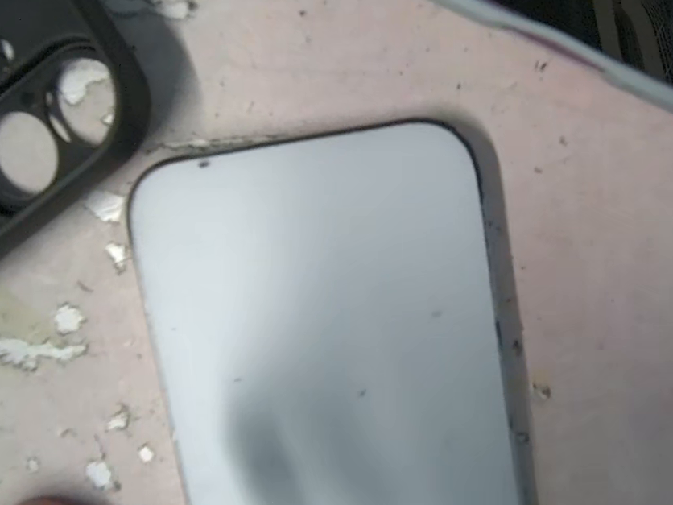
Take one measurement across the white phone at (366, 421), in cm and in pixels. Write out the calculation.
Physical size ≈ 7.6 cm
Opposite edges: (178, 454), (526, 394)
Size in the image = √((526 − 178)² + (454 − 394)²) = 353 px
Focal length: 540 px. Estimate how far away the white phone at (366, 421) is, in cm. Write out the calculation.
Depth = focal length × physical size / size in the image = 540 × 7.6 / 353 = 11.6 cm
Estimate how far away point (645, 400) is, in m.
0.119
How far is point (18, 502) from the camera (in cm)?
12.5
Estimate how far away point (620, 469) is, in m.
0.121
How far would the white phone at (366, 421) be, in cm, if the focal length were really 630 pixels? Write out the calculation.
Depth = focal length × physical size / size in the image = 630 × 7.6 / 353 = 13.6 cm
